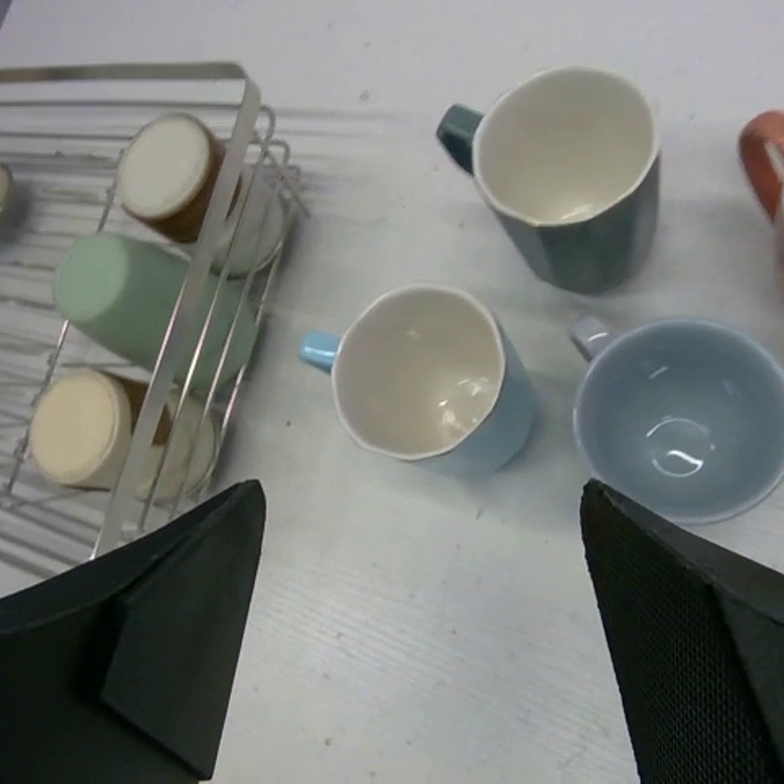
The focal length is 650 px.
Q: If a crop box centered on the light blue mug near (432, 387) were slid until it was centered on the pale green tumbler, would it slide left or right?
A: left
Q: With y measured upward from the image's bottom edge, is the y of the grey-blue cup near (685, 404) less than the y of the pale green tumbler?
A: yes
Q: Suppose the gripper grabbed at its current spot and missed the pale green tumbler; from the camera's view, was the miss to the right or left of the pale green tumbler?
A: right
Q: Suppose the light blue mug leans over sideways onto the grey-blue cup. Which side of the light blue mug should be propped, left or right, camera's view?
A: right
